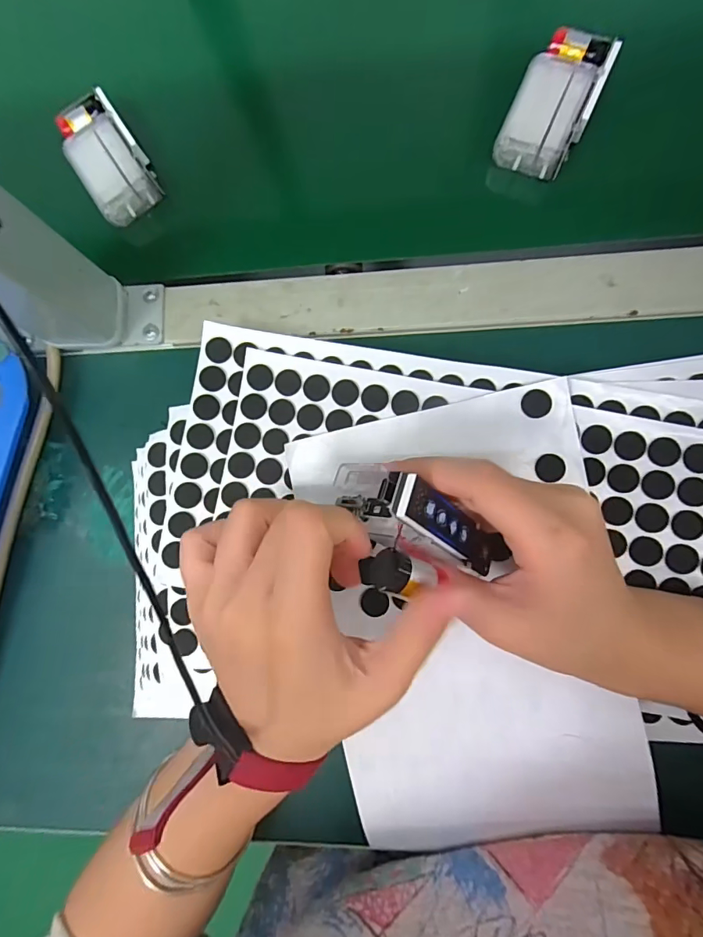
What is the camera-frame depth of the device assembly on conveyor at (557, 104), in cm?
26.4
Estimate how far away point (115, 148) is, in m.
0.283
